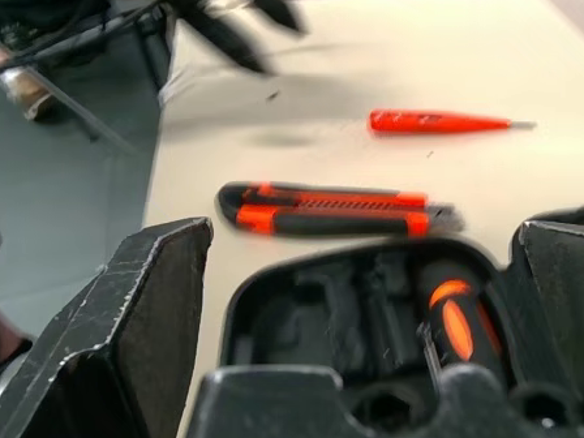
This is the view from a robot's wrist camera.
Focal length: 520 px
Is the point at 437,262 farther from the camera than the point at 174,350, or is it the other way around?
the point at 437,262
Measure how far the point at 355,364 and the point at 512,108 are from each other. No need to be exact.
26 cm
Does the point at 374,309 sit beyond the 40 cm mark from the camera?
no
